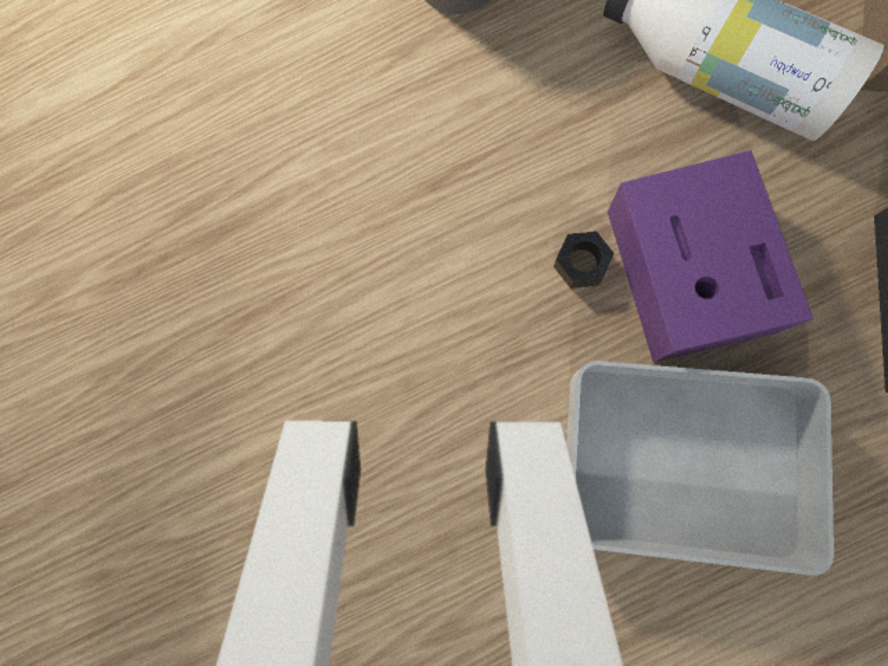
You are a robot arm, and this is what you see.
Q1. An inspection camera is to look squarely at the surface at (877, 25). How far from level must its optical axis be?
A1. ~0 degrees

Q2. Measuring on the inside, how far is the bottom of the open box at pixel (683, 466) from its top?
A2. ~3.3 cm

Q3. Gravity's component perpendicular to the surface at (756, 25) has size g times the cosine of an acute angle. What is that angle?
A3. ~14 degrees

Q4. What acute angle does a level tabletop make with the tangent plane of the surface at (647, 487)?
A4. ~0 degrees

